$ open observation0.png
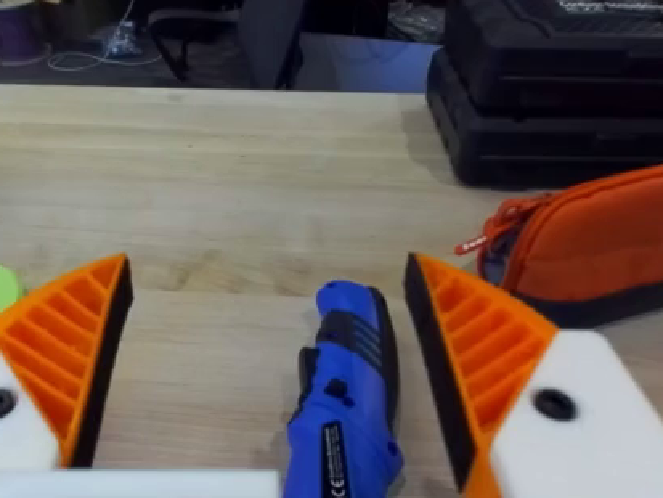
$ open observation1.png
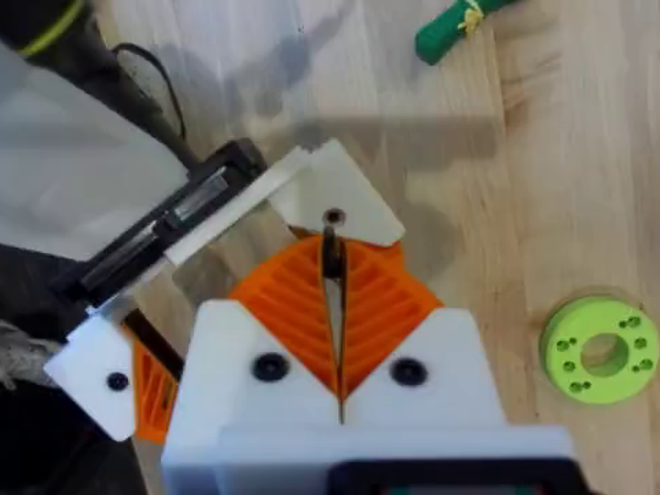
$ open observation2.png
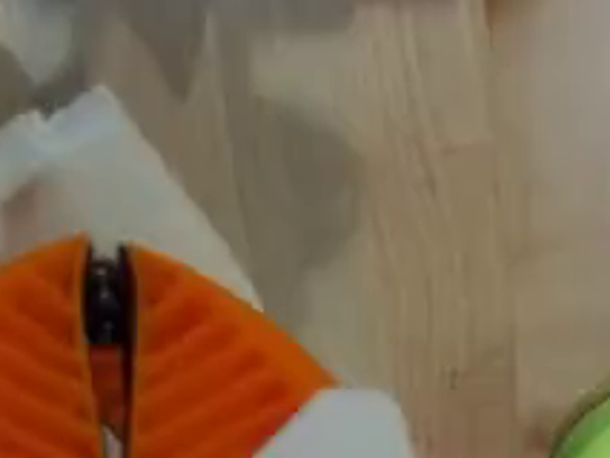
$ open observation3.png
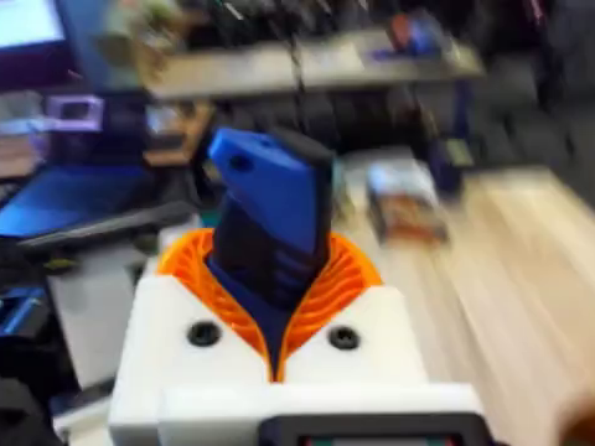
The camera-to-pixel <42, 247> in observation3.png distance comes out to 0.314 m.
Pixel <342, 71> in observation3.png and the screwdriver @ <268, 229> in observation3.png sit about 2.191 m from each other.
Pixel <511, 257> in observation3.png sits 0.718 m from the camera.
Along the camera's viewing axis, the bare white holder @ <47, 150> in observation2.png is 0.180 m out.
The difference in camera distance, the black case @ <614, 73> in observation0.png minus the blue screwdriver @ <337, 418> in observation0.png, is 0.179 m.
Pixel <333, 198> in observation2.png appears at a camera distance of 0.383 m.
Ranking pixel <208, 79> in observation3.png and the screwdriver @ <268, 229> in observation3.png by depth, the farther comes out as pixel <208, 79> in observation3.png.
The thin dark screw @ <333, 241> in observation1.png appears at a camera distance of 0.185 m.
